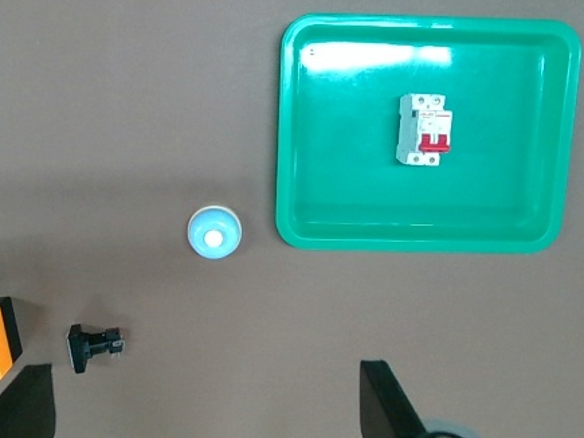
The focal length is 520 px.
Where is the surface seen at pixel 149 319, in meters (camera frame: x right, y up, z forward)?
(-0.178, -0.124, 0.643)

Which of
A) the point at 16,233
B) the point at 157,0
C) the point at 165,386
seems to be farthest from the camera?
the point at 165,386

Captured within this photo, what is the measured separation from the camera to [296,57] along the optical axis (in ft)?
1.893

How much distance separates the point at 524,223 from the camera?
658 millimetres

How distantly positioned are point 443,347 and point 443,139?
0.280 m

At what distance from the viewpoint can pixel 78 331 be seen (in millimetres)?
626

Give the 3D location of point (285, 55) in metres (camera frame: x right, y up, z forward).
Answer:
(-0.008, 0.181, 0.567)

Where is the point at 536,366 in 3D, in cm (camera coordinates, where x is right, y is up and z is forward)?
(31.0, -18.7, 70.9)

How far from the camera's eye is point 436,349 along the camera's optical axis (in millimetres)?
690

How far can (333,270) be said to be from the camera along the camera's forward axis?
652mm

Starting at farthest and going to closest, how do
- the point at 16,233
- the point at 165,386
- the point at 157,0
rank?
the point at 165,386, the point at 16,233, the point at 157,0

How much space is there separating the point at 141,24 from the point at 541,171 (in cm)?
49.9

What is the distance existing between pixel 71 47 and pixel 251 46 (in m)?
0.207

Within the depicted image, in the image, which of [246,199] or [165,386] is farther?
[165,386]

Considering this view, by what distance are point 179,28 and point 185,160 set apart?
0.151 meters

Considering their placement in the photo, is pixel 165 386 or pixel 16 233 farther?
pixel 165 386

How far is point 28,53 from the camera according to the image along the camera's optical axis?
0.556m

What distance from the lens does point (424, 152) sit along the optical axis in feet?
1.854

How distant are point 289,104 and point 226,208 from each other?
14.1 cm

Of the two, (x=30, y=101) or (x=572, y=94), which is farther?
(x=572, y=94)

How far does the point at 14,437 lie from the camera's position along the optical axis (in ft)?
0.397

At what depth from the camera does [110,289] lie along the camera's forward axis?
2.065ft

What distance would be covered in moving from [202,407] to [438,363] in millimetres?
307
